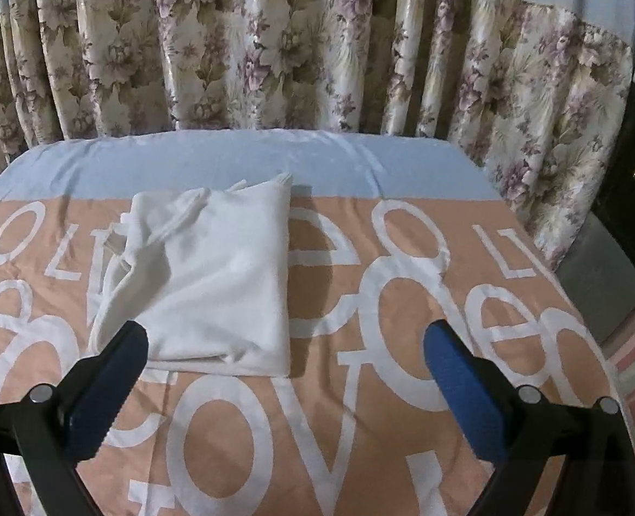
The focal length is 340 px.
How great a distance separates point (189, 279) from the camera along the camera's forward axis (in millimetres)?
314

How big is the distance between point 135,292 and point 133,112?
73.8cm

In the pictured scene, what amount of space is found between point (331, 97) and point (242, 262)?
0.61m

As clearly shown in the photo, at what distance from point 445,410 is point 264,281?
0.21 meters

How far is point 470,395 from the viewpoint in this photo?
0.08 meters

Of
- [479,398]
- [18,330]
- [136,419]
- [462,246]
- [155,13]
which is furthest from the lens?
[155,13]

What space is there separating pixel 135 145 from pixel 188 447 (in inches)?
23.24

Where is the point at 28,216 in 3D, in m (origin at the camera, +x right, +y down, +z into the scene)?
(-0.482, -0.058, 0.405)

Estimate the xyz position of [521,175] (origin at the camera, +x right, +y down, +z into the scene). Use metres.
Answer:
(0.546, -0.202, 0.752)

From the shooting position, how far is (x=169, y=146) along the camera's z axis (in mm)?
586

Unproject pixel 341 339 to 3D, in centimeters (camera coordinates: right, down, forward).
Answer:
(2.5, 8.1, 32.9)

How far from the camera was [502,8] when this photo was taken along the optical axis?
0.56m

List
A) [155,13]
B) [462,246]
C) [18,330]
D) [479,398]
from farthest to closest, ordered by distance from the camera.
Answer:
[155,13]
[462,246]
[18,330]
[479,398]

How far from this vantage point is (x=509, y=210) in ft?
1.72

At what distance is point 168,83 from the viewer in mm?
712

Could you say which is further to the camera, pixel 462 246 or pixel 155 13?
pixel 155 13

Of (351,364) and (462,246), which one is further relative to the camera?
(462,246)

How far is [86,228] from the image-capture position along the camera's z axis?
0.40 metres

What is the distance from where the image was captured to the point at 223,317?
0.962 feet

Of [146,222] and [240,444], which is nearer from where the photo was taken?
[240,444]

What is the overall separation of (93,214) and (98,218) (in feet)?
0.06

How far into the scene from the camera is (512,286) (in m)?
0.40

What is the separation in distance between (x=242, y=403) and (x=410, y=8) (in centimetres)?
80.0
